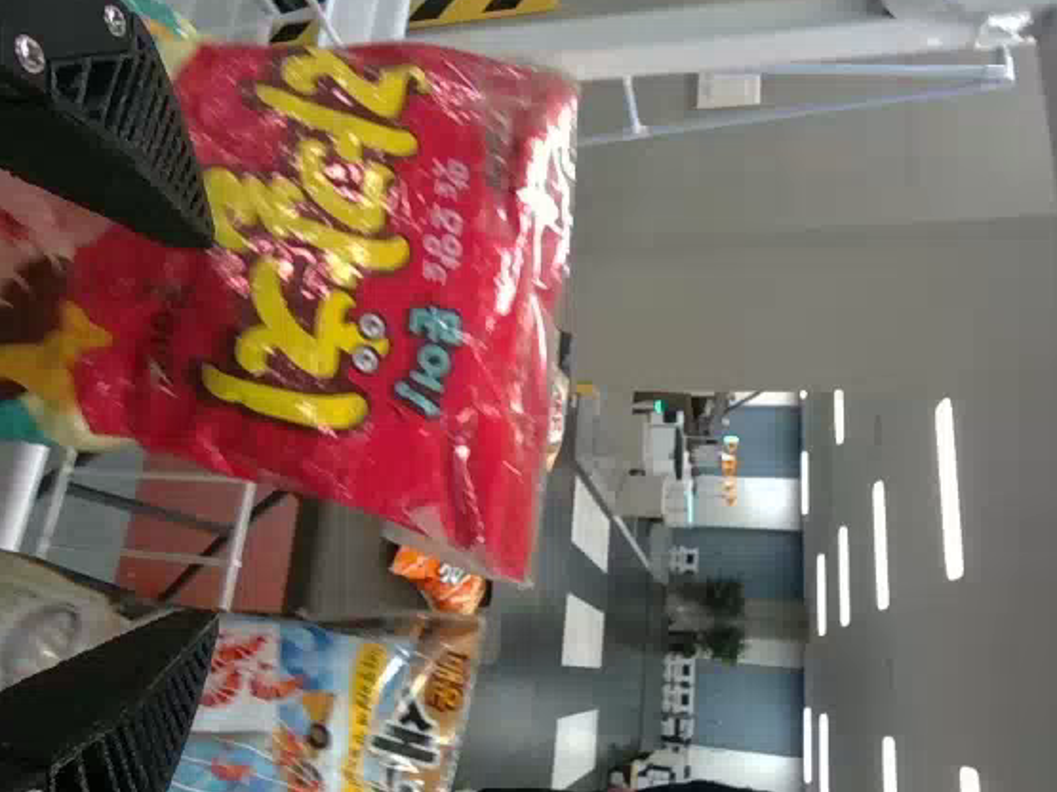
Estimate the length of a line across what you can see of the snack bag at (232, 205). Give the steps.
Real size ≈ 11.4 cm
Opposite edges: (198, 461), (254, 48)
Size in the image = √((254 − 198)² + (461 − 48)²) = 417 px
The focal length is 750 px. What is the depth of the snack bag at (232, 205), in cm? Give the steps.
Depth = focal length × real size ÷ size in the image = 750 × 11.4 ÷ 417 = 20.5 cm
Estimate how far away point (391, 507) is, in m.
0.196
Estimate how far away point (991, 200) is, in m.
1.250
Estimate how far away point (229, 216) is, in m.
0.192
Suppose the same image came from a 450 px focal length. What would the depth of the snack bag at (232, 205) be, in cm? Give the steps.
Depth = focal length × real size ÷ size in the image = 450 × 11.4 ÷ 417 = 12.3 cm
